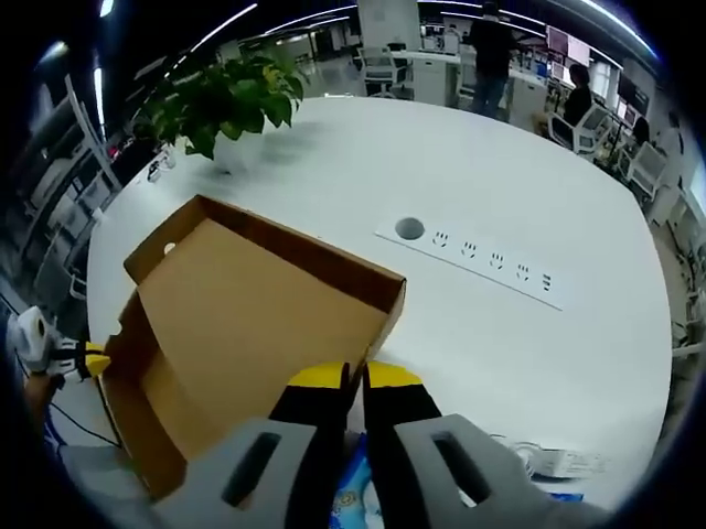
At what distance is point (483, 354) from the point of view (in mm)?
205

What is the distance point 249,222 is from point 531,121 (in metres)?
2.785

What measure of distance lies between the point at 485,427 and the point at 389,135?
580 millimetres

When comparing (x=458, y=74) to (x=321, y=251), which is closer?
(x=321, y=251)

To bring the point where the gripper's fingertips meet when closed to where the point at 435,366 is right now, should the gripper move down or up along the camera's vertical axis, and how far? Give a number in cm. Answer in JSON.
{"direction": "down", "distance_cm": 5.2}

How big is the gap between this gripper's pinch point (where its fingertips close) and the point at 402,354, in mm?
110

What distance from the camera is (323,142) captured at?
514 millimetres

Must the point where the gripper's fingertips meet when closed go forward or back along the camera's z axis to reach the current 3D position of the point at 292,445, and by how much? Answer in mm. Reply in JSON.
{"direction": "back", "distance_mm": 79}

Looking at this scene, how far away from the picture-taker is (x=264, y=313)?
17.0 centimetres

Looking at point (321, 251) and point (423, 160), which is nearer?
point (321, 251)

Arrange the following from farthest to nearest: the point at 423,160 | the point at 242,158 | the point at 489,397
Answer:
the point at 242,158
the point at 423,160
the point at 489,397

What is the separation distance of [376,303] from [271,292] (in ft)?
0.280

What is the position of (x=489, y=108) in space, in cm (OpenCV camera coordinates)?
(144.8, -163.0, 177.4)

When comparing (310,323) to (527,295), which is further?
(527,295)

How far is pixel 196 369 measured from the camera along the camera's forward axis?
0.139 m

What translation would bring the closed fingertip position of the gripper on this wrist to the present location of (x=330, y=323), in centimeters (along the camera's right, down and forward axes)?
(-2.8, -1.0, 3.5)

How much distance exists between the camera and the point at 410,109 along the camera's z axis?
1.965 ft

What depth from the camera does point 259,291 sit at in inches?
7.21

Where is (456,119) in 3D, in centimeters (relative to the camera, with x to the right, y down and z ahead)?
(29.7, -41.1, 53.7)

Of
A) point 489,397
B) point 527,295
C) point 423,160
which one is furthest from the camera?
point 423,160

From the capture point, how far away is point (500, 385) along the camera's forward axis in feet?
0.595

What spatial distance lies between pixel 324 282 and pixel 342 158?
1.166 ft

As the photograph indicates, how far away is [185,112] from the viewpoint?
0.976ft

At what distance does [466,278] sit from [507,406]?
0.162 meters

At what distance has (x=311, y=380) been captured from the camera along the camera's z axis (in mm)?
91

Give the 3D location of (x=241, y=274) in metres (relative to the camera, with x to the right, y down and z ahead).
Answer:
(-0.104, 0.013, 0.196)

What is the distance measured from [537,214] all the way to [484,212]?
0.113 meters
